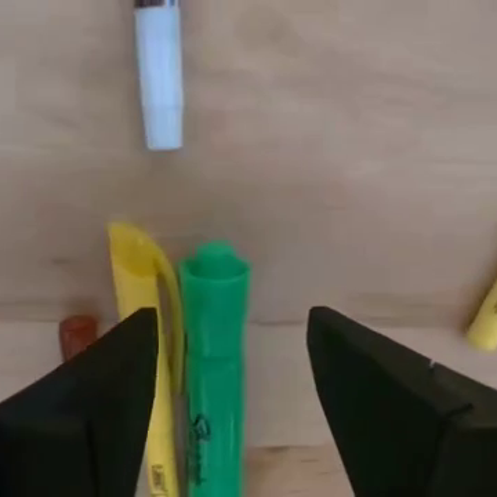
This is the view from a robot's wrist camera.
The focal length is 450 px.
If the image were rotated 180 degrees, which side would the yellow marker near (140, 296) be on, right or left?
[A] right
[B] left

A

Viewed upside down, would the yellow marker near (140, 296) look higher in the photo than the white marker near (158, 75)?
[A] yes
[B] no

A

